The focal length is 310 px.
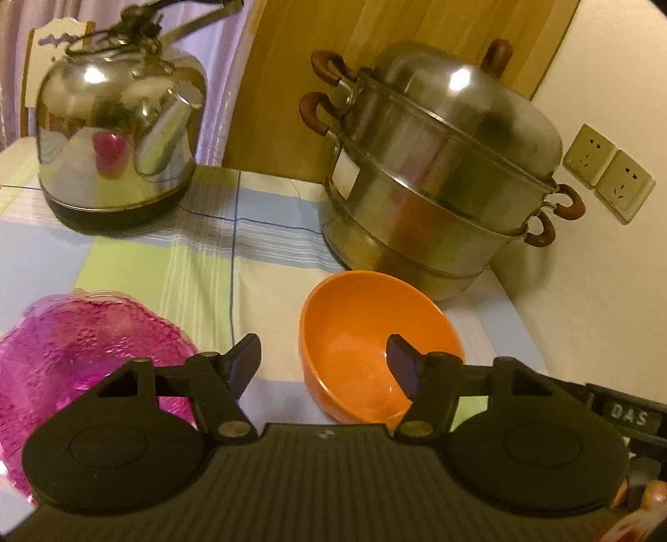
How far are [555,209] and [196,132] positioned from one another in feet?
1.475

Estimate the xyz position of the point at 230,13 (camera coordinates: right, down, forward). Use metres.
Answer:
(-0.096, -0.252, 0.228)

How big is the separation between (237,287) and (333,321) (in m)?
0.112

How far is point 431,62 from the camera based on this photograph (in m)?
0.240

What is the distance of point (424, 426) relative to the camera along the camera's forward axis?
60mm

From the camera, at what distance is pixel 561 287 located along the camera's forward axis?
1.313 feet

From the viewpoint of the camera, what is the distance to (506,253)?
20.50 inches

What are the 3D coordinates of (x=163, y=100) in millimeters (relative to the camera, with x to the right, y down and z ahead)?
(-153, -154, 237)

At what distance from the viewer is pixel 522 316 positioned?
468mm

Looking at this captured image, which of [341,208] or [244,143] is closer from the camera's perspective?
[341,208]

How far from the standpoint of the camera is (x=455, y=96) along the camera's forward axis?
9.29 inches

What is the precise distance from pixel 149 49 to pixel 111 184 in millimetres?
142

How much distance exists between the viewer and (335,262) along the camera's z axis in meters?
0.400

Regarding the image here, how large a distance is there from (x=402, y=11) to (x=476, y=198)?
1.015 ft

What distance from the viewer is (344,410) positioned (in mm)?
185

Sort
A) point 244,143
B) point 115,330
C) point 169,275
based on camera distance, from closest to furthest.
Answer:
1. point 115,330
2. point 169,275
3. point 244,143

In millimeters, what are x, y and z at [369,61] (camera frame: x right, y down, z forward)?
(65, -298, 386)

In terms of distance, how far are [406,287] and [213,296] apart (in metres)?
0.191

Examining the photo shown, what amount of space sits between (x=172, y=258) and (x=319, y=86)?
31.2 centimetres

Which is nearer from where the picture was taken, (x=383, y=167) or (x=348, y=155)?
(x=383, y=167)

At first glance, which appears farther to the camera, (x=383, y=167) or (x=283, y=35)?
(x=283, y=35)

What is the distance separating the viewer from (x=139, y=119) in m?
0.233

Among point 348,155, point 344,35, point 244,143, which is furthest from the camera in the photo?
point 244,143
